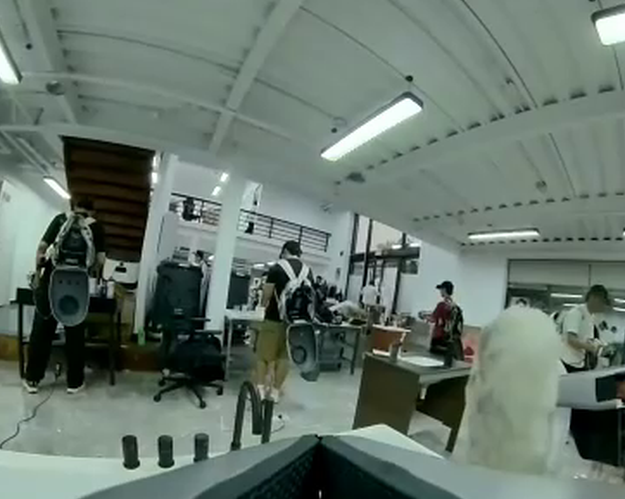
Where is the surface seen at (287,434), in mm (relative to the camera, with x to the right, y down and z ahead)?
(-204, 1405, 1673)

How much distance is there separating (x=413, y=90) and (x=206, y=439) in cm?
264.4

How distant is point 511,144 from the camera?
2288 mm

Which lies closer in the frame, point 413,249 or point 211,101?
point 211,101

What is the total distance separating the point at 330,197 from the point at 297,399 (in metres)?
2.927

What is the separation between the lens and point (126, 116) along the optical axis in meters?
2.626

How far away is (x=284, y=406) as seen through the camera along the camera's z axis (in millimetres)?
2167

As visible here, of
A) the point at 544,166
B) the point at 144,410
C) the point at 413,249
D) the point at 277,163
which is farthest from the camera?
the point at 413,249

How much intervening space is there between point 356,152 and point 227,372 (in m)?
3.055

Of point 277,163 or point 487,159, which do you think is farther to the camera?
point 277,163

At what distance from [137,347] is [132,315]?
417mm

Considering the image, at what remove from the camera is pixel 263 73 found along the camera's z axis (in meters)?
2.135

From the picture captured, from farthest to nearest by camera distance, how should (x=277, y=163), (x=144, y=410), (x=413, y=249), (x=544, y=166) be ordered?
(x=413, y=249) → (x=277, y=163) → (x=544, y=166) → (x=144, y=410)

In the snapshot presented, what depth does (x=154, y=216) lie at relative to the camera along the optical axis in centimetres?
305.9

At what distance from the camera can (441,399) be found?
172.0 cm

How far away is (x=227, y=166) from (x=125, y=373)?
8.968 ft

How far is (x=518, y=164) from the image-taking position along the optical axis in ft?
8.399

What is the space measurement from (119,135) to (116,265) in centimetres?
169.6

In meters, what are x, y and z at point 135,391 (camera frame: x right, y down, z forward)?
(-1.660, 1.213, 1.899)

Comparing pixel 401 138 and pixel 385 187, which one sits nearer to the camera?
pixel 401 138

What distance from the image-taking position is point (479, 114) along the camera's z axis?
208.9cm

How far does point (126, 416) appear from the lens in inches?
57.23

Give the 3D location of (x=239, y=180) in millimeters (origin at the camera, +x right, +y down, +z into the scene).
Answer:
(-930, -905, 3370)
